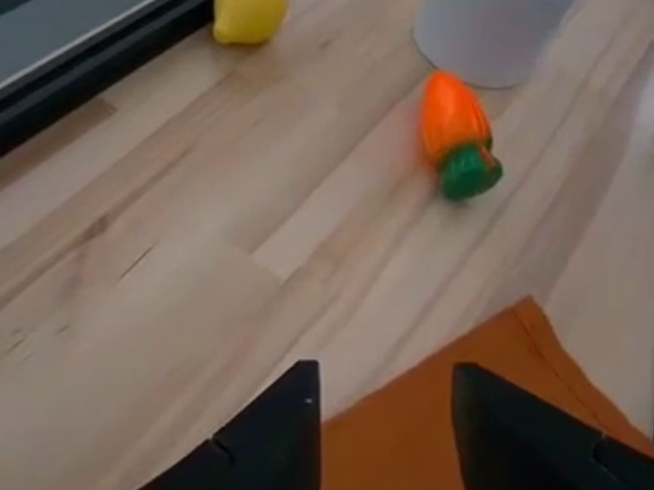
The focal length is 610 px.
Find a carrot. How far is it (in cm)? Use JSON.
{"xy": [455, 129], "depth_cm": 35.1}
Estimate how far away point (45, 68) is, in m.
0.326
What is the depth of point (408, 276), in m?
0.331
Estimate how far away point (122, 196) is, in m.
0.315
